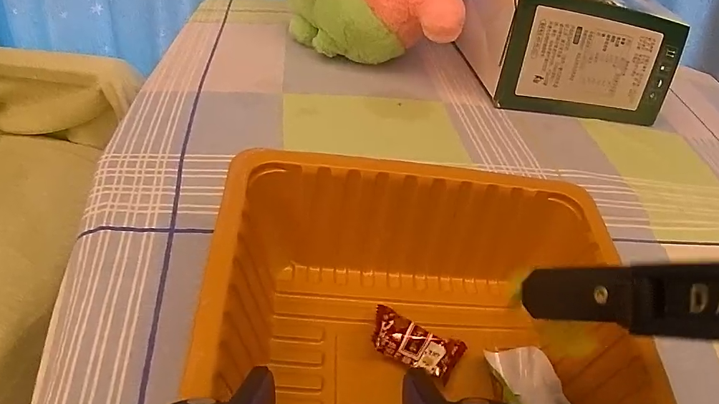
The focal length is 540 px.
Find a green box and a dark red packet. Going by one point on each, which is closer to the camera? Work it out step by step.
Green box: pixel (585, 66), depth ~ 45.9 cm
Dark red packet: pixel (417, 350), depth ~ 27.4 cm
Comparison: 27.4 < 45.9
Answer: dark red packet
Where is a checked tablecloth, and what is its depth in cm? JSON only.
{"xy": [356, 126], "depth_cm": 43.6}
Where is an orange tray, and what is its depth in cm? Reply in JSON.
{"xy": [241, 255], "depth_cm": 24.9}
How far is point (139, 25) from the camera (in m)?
0.95
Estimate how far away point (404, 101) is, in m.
0.47
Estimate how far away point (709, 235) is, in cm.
39.4
